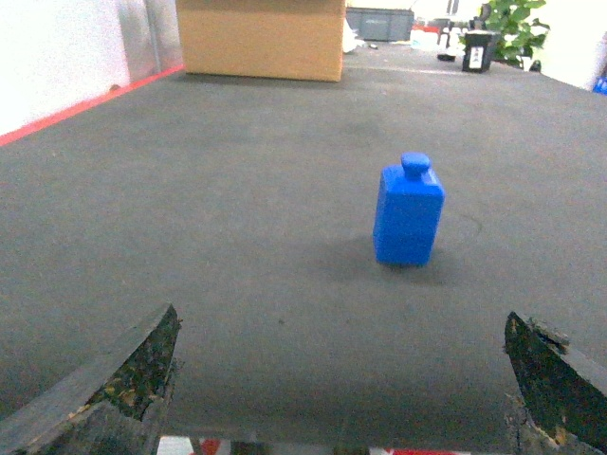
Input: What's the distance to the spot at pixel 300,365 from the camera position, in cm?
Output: approximately 24.7 cm
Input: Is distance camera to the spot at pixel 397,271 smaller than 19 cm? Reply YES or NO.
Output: NO
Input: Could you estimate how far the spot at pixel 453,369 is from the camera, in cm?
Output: approximately 24.9 cm
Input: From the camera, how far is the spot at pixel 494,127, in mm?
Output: approximately 754 mm
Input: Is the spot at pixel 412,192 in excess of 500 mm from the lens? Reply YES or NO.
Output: NO
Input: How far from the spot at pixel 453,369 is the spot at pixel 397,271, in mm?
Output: approximately 98 mm
